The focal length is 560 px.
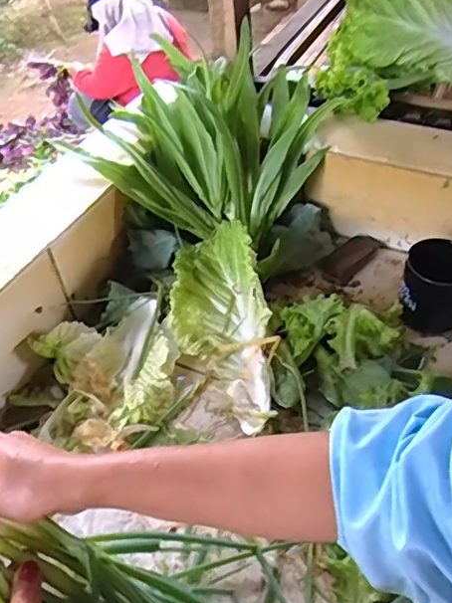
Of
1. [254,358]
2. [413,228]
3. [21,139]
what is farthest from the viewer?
[21,139]

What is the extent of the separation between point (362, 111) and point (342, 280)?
0.225 meters

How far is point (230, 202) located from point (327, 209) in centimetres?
14.6

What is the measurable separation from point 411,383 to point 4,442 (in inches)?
16.77

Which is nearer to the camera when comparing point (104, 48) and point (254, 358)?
point (254, 358)

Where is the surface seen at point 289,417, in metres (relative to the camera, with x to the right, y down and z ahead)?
(0.070, 0.128, 0.618)

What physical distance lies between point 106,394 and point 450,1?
0.662 meters

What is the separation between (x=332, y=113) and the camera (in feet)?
2.454

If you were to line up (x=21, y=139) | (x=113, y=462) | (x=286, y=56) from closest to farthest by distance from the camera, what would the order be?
(x=113, y=462)
(x=286, y=56)
(x=21, y=139)

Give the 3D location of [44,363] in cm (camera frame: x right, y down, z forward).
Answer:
(-21.9, 7.4, 67.9)

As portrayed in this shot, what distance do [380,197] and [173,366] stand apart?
0.354 meters

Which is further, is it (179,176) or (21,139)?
(21,139)

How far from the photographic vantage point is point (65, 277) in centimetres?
68.6

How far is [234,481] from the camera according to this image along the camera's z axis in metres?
0.388

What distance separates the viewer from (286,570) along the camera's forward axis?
0.518m

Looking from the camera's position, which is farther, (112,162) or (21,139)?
(21,139)

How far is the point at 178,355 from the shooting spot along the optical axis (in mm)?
674

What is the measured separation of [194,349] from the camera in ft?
2.207

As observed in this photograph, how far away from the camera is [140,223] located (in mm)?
768

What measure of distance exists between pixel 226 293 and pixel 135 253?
5.50 inches

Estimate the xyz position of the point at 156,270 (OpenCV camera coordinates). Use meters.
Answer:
(-0.097, -0.044, 0.780)

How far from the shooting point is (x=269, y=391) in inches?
24.04

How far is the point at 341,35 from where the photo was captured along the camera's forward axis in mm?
767
